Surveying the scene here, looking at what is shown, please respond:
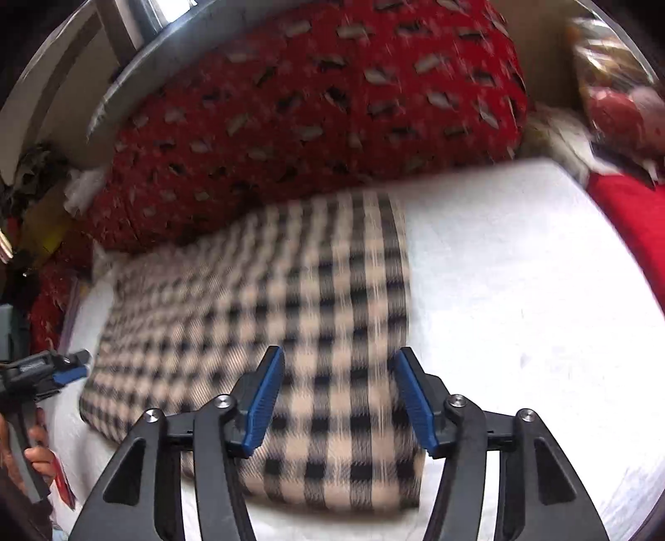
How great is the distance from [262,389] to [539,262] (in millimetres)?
237

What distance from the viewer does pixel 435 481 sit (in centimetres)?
11.3

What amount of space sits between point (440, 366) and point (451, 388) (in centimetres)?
1.8

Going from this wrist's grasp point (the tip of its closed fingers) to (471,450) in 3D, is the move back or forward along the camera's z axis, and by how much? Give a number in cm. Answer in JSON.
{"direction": "back", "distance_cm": 7.4}

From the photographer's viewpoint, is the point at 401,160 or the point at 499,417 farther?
the point at 401,160

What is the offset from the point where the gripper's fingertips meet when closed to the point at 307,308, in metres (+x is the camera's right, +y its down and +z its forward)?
(-0.024, -0.017, 0.073)

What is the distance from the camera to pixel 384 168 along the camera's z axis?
0.374 metres

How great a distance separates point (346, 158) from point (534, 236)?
0.967 ft

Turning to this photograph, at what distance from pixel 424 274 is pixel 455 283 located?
0.093 ft

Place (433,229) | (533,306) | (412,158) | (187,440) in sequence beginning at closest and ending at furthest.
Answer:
(187,440) → (533,306) → (433,229) → (412,158)

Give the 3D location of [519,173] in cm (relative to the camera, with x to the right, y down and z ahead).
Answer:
(25.3, -15.3, 26.3)

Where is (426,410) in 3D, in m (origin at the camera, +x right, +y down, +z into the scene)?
(0.032, 0.045, 0.079)

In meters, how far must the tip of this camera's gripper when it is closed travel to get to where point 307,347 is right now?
0.056

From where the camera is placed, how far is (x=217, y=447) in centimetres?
5.8

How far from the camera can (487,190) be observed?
0.839 feet

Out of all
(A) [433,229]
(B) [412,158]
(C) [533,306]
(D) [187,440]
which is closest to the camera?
(D) [187,440]

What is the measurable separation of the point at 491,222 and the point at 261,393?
0.253 meters

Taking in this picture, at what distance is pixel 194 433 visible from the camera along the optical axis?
6.1cm

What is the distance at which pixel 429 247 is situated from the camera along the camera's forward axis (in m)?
0.228

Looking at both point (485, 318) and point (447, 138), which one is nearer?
point (485, 318)

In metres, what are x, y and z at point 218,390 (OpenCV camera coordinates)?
(-0.090, 0.081, 0.170)

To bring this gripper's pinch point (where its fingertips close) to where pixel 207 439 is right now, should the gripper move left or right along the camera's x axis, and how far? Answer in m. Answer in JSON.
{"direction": "left", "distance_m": 0.040}

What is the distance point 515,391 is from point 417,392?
4.00 inches

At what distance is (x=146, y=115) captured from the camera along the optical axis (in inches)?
11.94

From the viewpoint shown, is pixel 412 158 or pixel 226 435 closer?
pixel 226 435

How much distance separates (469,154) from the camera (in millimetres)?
335

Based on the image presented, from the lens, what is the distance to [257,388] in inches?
3.63
